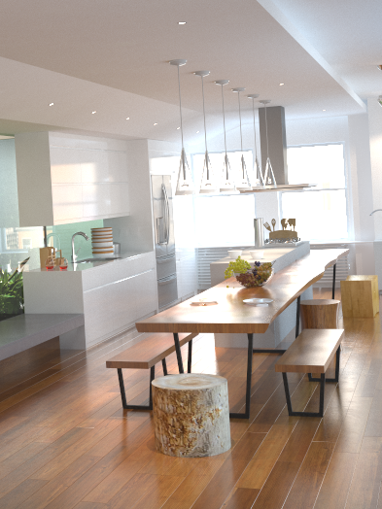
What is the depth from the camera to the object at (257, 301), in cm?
641.6
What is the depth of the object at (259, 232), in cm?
1027.2
